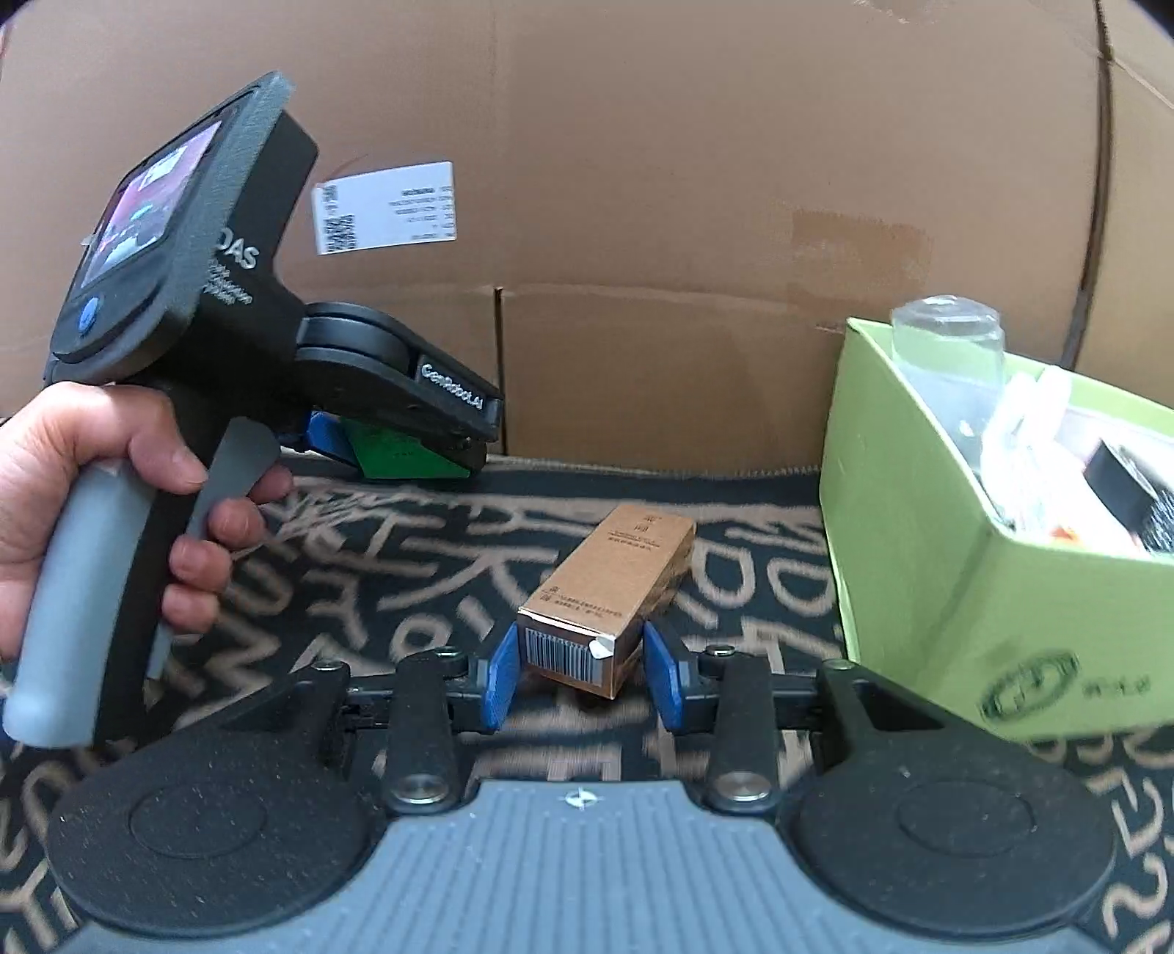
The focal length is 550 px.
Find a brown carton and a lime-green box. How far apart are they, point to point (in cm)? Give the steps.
Brown carton: at (580, 621), depth ≈ 13.4 cm
Lime-green box: at (1033, 641), depth ≈ 11.4 cm
Difference in the image plane ≈ 13.2 cm
Depth difference = 13.4 - 11.4 = 2.0 cm
Distance = √(difference in the image plane² + depth difference²) = √(13.2² + 2.0²) = 13.4 cm
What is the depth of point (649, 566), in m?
0.159
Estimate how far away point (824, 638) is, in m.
0.185
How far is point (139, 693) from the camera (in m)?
0.101
